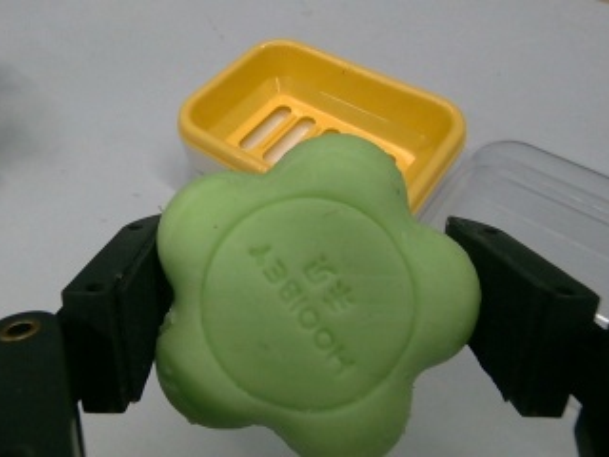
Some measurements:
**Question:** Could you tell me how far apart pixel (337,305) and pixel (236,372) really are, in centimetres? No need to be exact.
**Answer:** 2 cm

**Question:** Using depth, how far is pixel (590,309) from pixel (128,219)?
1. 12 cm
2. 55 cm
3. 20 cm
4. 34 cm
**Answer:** 3. 20 cm

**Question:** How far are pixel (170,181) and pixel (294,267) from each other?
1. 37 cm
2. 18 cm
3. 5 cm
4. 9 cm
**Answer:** 2. 18 cm

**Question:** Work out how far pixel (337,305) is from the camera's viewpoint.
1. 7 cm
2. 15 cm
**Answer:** 1. 7 cm

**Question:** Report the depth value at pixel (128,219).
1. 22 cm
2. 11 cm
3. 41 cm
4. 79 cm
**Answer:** 1. 22 cm

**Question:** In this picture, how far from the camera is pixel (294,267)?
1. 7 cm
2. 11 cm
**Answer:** 1. 7 cm

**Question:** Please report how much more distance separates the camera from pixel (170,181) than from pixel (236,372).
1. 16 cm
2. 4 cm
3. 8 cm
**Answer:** 1. 16 cm

